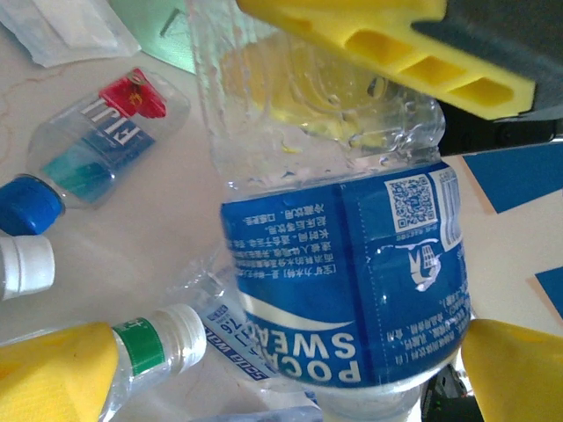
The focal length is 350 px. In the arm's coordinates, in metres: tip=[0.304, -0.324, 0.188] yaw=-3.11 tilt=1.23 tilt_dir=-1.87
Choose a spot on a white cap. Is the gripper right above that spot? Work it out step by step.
White cap: at (186, 338)
Where the gripper would land: (287, 339)
Error right in the picture ≈ 0.032 m (as if seen from straight overhead; perspective puts the point's pixel left of the landing spot)
Error up in the picture ≈ 0.035 m
Picture right, in the arm's axes = (cos(yaw), sin(yaw)) = (cos(-3.11), sin(-3.11)) = (-1.000, -0.032)
Picture up, in the arm's axes = (-sin(yaw), cos(yaw)) = (0.032, -1.000)
Move = error right × picture right + error up × picture up = 0.032 × (-1.000, -0.032) + 0.035 × (0.032, -1.000) = (-0.031, -0.036) m
Target = tip + move = (0.304, -0.324) + (-0.031, -0.036) = (0.273, -0.360) m
Distance to move = √((-0.031)² + (-0.036)²) = 0.048 m
Lined up (within 0.02 m)? 0.048 ≥ 0.02, so no
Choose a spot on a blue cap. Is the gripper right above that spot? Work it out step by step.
Blue cap: at (31, 206)
Where the gripper would land: (287, 339)
Error right in the picture ≈ -0.068 m
Error up in the picture ≈ 0.082 m
Picture right, in the arm's axes = (cos(yaw), sin(yaw)) = (cos(-3.11), sin(-3.11)) = (-1.000, -0.032)
Picture up, in the arm's axes = (-sin(yaw), cos(yaw)) = (0.032, -1.000)
Move = error right × picture right + error up × picture up = -0.068 × (-1.000, -0.032) + 0.082 × (0.032, -1.000) = (0.071, -0.080) m
Target = tip + move = (0.304, -0.324) + (0.071, -0.080) = (0.375, -0.404) m
Distance to move = √(0.071² + (-0.080)²) = 0.107 m
Lined up (within 0.02 m)? 0.107 ≥ 0.02, so no
